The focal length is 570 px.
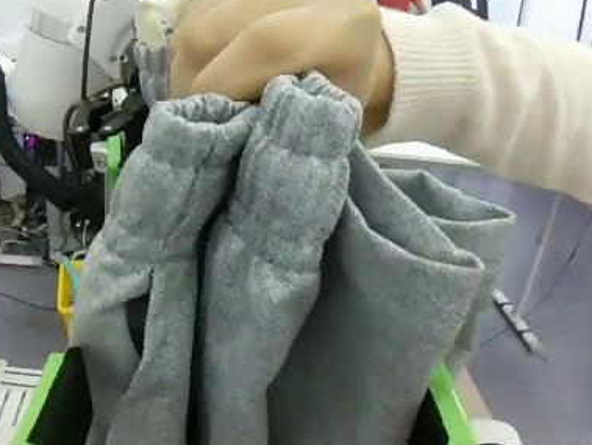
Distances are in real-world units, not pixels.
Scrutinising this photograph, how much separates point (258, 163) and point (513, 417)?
2.119 metres

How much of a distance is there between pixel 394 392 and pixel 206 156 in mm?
64

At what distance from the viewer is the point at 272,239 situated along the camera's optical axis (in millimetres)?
113

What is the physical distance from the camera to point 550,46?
1.006 ft

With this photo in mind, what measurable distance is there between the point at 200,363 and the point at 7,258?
257.2 cm

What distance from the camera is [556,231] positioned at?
3452 mm

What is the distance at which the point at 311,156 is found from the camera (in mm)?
111

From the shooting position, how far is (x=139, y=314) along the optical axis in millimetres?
122

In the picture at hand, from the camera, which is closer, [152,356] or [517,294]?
[152,356]

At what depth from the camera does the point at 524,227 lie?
3500 millimetres

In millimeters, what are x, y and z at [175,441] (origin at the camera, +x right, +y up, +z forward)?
(-27, -51, 123)

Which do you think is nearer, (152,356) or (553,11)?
(152,356)

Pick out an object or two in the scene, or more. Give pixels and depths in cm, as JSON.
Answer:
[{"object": "pants", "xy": [256, 284], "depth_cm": 11.4}]

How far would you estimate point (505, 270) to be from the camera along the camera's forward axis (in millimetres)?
2938

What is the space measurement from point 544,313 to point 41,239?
2.434 metres

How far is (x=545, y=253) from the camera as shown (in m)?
3.156

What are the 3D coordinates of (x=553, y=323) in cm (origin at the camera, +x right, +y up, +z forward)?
(124.1, -48.9, 251.5)

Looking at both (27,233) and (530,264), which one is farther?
(530,264)
